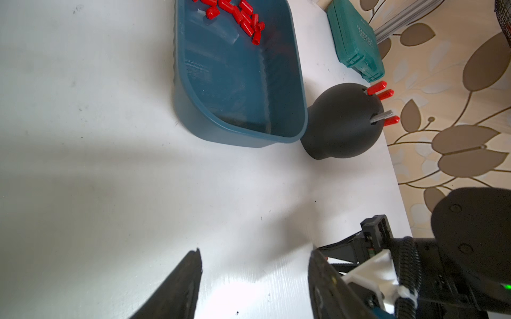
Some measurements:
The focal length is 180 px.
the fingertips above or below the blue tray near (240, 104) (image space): Below.
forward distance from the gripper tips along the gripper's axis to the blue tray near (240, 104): 19.8 centimeters.
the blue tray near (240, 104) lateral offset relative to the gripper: Left: 2.1 centimeters.
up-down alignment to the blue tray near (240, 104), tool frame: Up: 3.8 centimeters.
